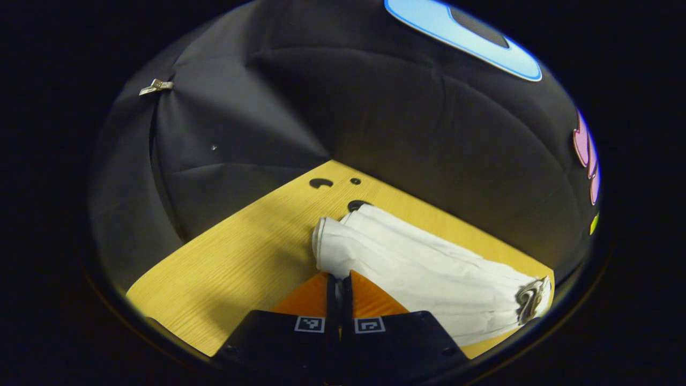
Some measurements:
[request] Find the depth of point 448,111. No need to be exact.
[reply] 19 cm.
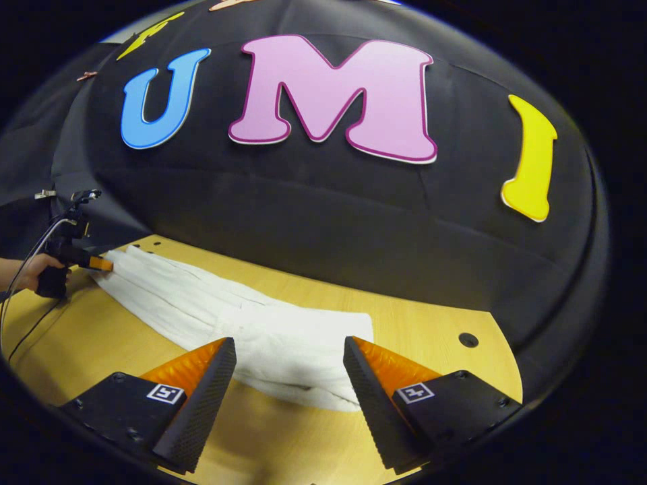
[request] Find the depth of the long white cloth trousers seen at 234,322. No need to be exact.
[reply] 30 cm.
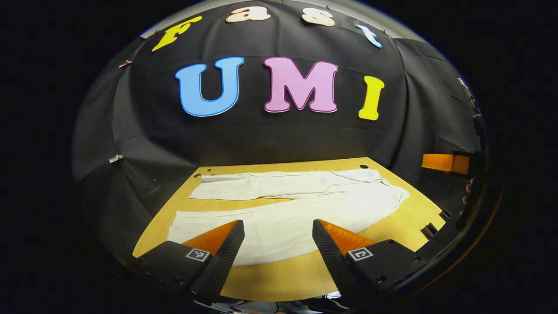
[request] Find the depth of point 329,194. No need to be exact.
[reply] 49 cm.
